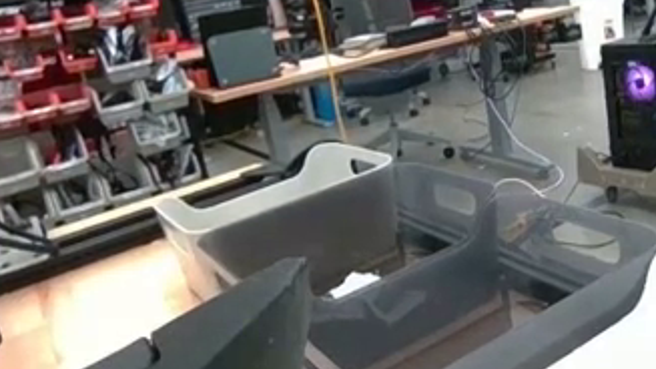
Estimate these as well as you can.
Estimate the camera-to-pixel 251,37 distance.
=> 2.02 m
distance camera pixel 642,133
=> 2.17 m
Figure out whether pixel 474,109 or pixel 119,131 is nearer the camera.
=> pixel 119,131
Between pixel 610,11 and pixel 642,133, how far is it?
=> 1.54 m
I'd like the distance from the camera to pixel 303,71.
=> 2.08 m
